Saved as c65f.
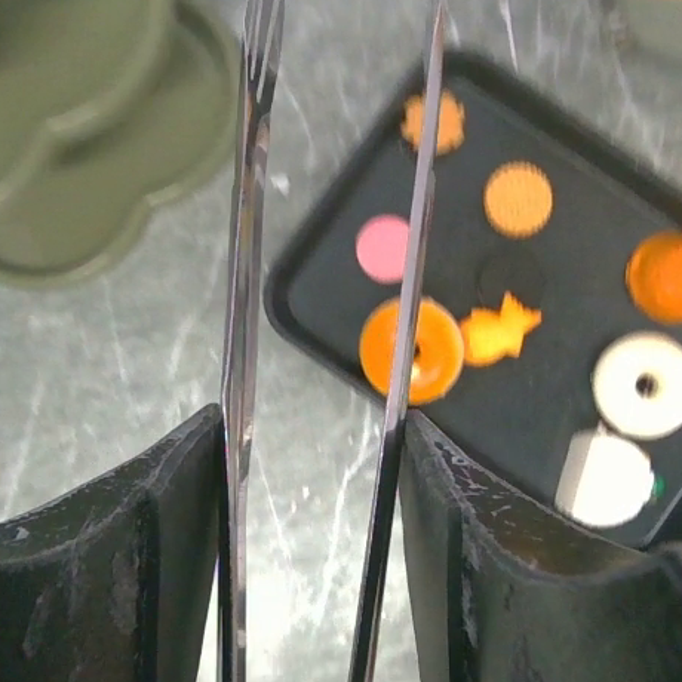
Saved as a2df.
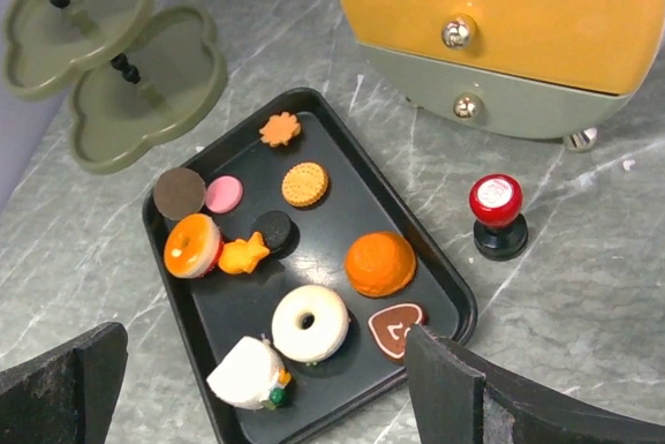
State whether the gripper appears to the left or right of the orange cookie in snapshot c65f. left
